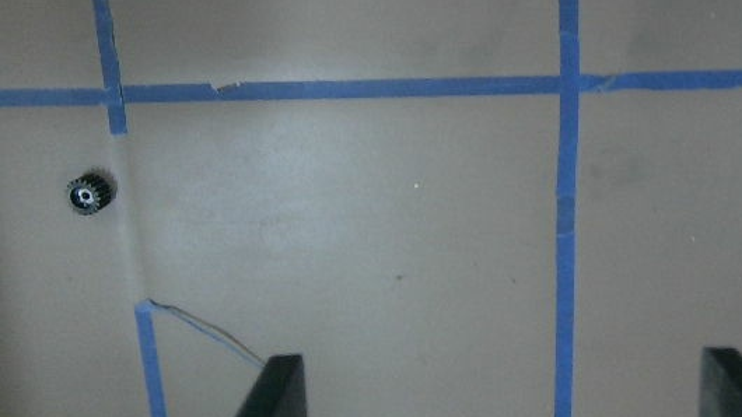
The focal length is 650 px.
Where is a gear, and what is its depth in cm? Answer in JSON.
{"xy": [88, 191], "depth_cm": 36.3}
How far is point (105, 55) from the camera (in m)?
0.35
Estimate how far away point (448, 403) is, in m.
0.39
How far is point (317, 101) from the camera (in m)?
0.35
